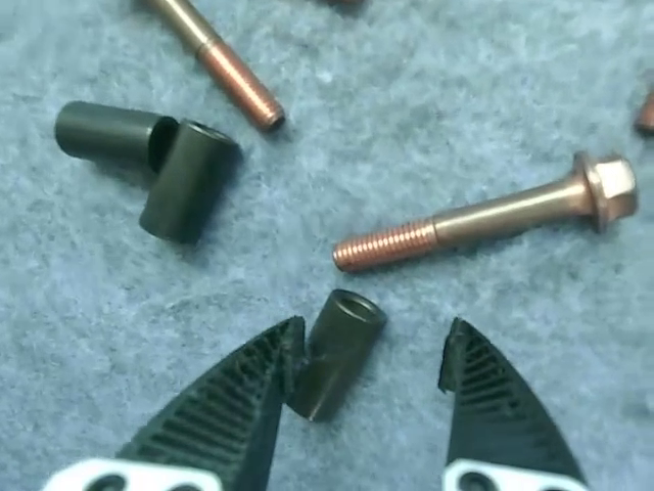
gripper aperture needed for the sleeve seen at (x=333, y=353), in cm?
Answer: 1.6 cm
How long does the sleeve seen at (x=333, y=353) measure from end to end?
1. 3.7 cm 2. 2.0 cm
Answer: 1
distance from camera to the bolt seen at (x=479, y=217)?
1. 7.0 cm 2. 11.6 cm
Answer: 2
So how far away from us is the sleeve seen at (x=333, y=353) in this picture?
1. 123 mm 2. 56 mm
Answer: 1
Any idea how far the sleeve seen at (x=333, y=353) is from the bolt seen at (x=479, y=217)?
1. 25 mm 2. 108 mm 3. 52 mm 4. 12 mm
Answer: 3
